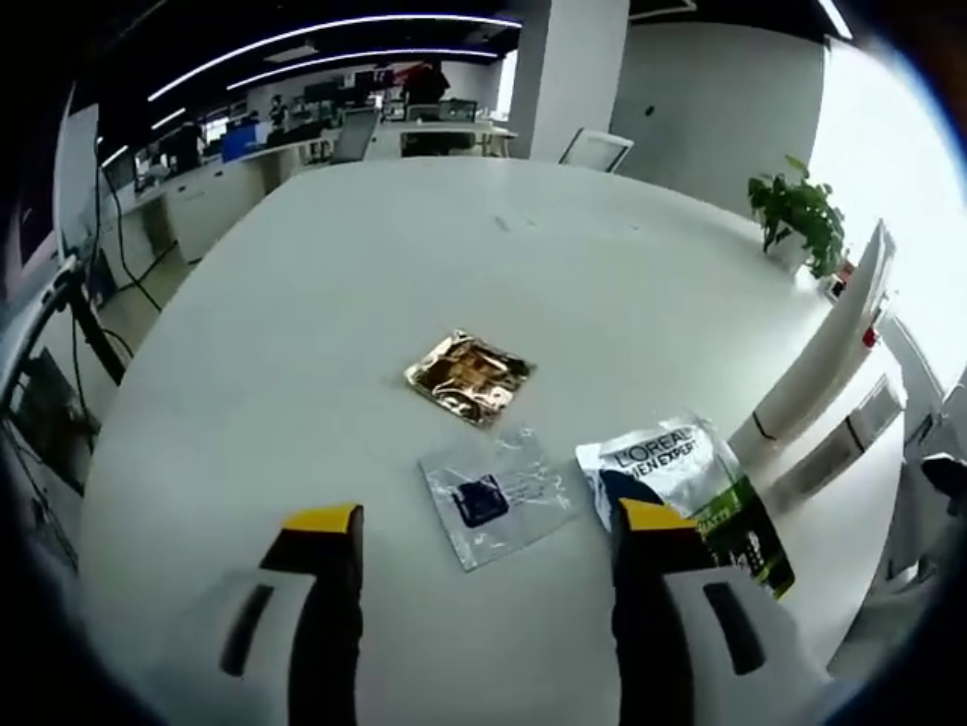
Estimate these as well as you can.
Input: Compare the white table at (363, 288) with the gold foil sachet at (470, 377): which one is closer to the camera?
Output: The gold foil sachet
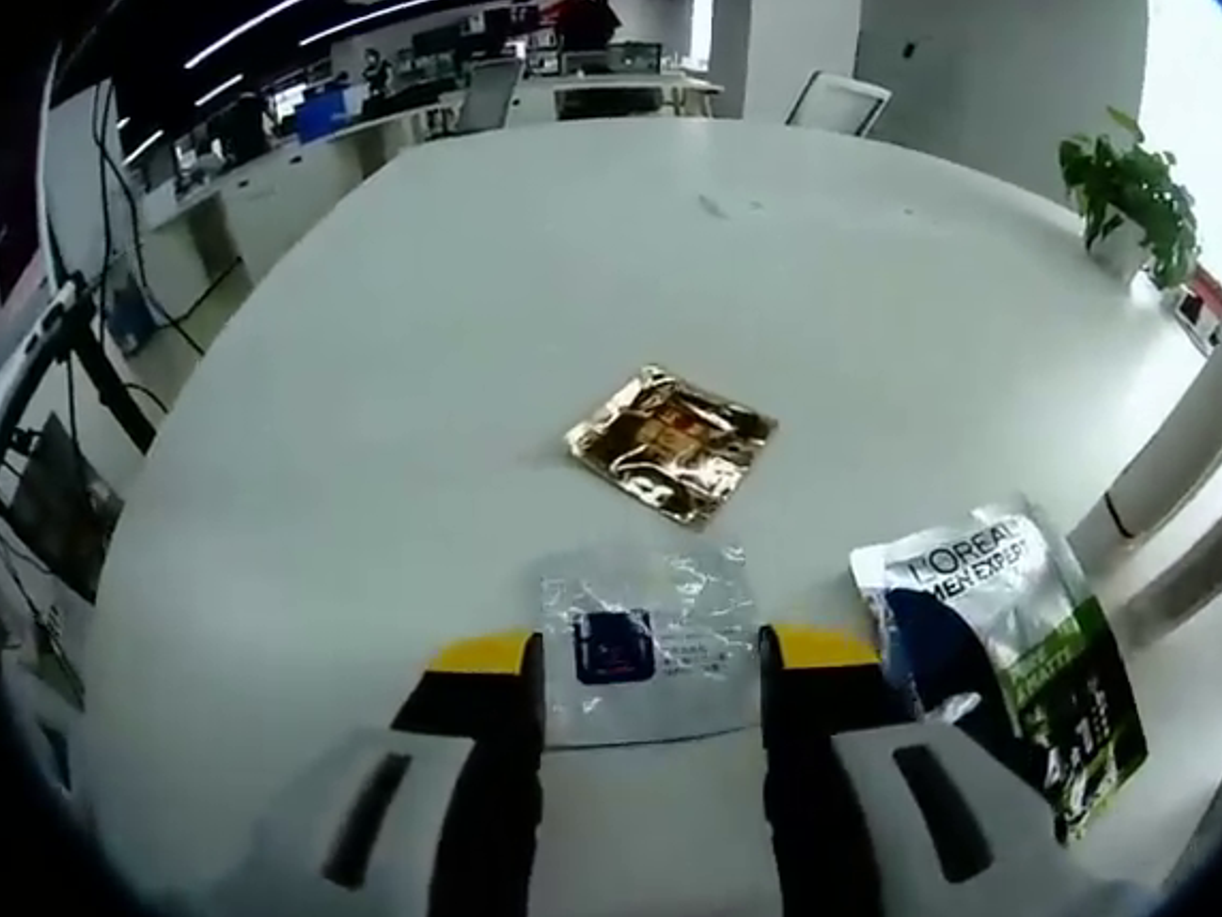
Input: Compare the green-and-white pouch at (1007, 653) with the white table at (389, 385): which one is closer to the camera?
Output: The green-and-white pouch
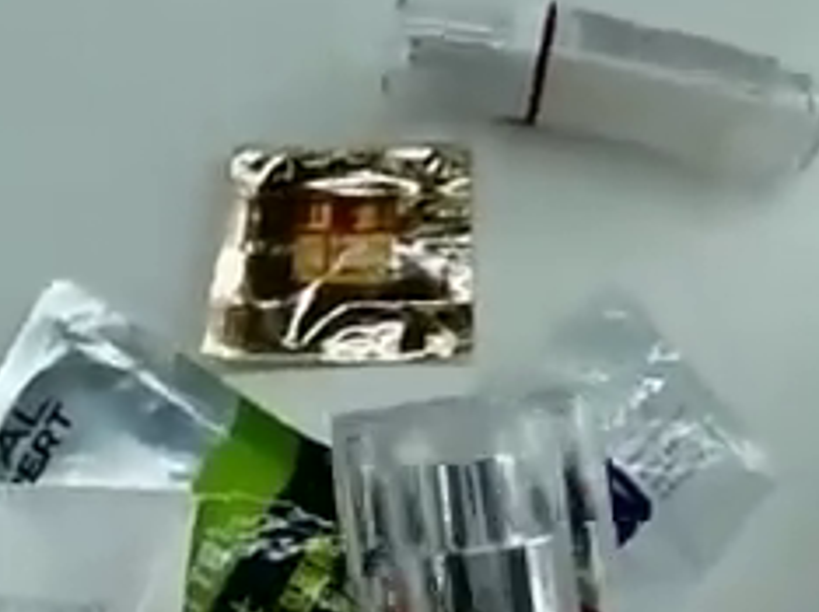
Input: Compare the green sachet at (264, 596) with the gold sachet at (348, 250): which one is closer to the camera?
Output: The green sachet
